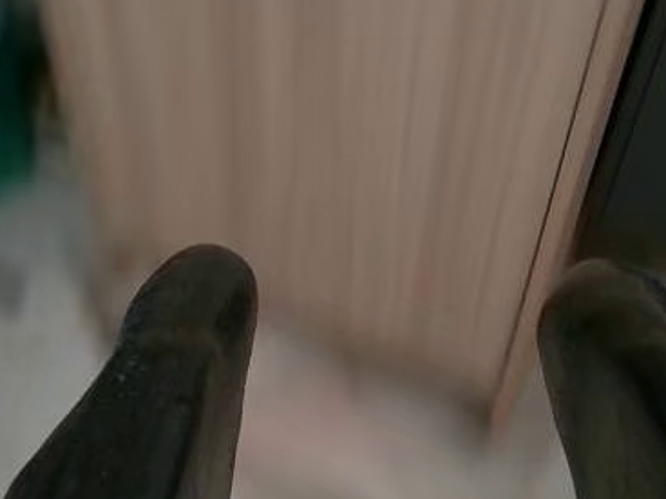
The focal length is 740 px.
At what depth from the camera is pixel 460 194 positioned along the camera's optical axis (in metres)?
0.70

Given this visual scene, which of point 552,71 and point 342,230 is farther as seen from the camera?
point 342,230

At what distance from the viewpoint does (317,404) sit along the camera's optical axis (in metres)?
0.93

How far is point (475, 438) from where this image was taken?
0.90 metres

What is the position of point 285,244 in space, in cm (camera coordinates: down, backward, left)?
(-0.4, -86.7, 5.7)

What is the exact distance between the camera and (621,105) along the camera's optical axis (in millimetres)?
760

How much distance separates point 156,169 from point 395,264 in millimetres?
317

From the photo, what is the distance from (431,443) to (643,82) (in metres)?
0.47

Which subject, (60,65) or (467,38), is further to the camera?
(60,65)

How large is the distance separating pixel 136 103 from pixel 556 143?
0.48 m

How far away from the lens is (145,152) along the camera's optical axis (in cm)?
88.9

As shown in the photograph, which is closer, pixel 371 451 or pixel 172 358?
pixel 172 358

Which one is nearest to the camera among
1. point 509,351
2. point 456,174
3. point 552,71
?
point 552,71

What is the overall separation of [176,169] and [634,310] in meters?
0.83

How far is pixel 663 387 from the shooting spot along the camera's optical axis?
70 mm

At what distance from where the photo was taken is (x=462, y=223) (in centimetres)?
72.5

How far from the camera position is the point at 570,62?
57.8cm

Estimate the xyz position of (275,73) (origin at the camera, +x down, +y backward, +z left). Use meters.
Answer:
(-0.171, -0.726, 0.056)

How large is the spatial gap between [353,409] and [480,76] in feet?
1.55

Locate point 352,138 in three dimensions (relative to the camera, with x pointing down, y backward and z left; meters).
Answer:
(-0.108, -0.728, -0.018)

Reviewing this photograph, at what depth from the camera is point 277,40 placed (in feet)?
2.31

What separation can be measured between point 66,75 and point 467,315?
54.4 cm

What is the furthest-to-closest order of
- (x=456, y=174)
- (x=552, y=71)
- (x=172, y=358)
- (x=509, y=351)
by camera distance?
1. (x=509, y=351)
2. (x=456, y=174)
3. (x=552, y=71)
4. (x=172, y=358)
